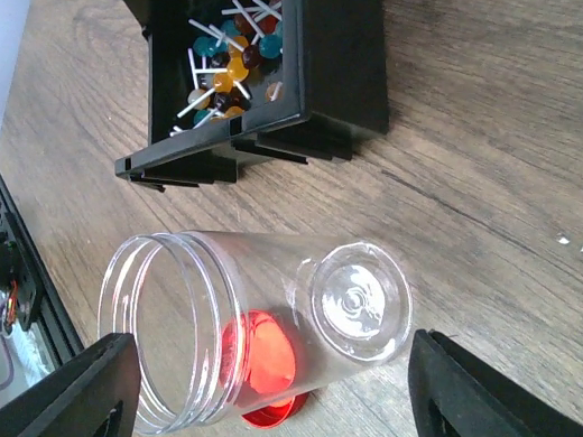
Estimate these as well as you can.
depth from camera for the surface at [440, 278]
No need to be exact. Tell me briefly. Roughly 197 millimetres.
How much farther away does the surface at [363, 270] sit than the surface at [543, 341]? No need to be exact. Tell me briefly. 52 millimetres, approximately.
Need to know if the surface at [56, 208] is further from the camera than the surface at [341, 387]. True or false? true
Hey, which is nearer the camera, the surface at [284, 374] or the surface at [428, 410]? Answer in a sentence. The surface at [428, 410] is closer to the camera.
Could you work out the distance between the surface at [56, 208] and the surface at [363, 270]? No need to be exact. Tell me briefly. Somewhere around 430 millimetres.
